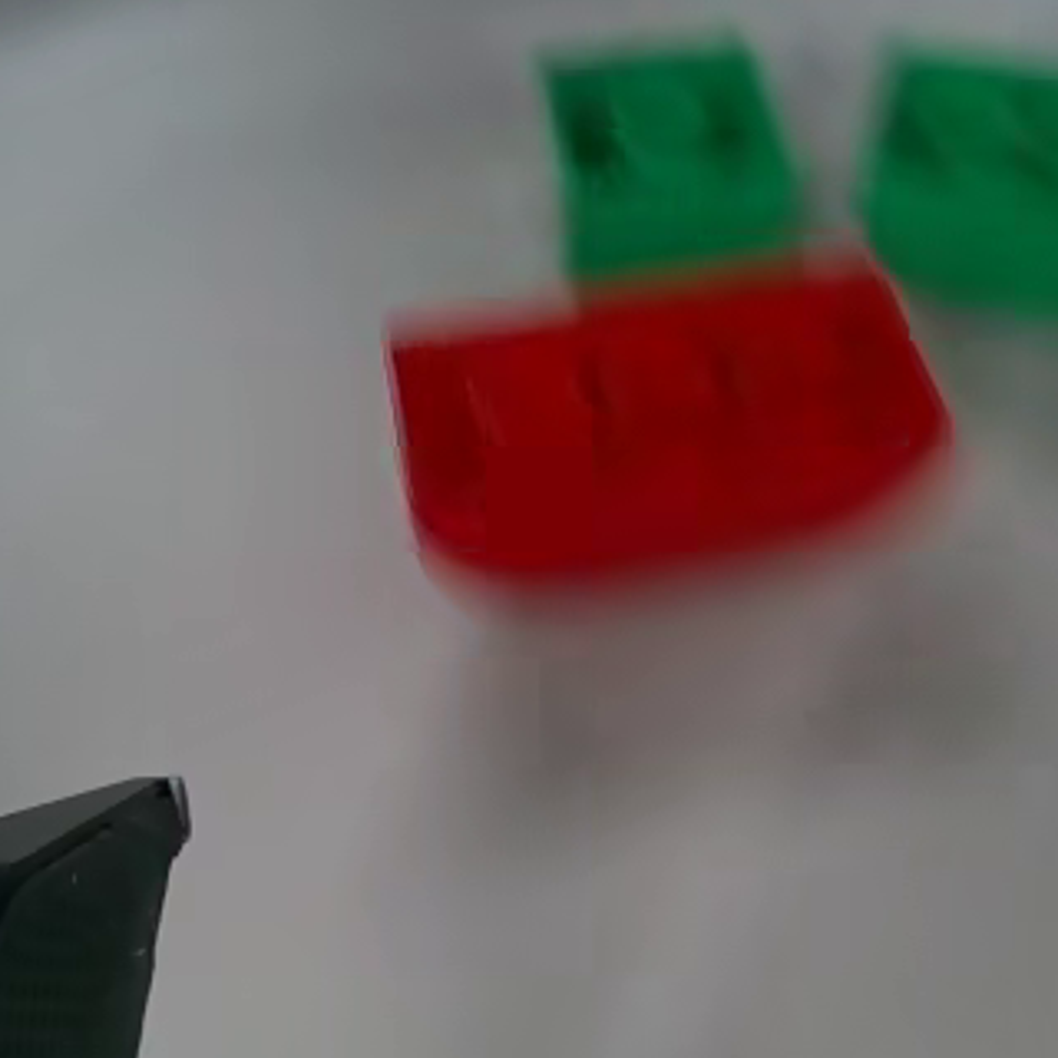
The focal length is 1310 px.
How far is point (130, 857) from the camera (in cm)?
8.9
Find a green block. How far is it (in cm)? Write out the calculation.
Location: (676, 163)
Opposite edges: (564, 169), (780, 141)
Size in pixels = √((780 - 564)² + (169 - 141)²) = 218 px
Real size ≈ 3.0 cm
Depth = focal length · real size / size in pixels = 1310 · 3.0 / 218 = 18.0 cm
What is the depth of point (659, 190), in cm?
17.8
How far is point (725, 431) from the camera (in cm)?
15.0
